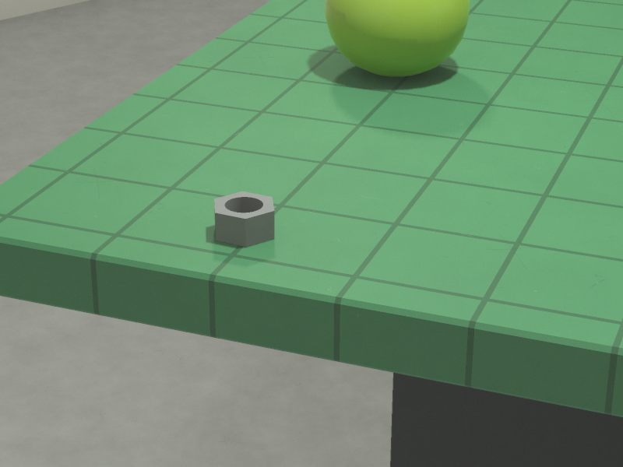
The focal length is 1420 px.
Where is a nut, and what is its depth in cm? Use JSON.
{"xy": [244, 219], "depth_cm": 60.5}
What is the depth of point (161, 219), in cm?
63.6
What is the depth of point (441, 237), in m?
0.621
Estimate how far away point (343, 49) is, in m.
0.799
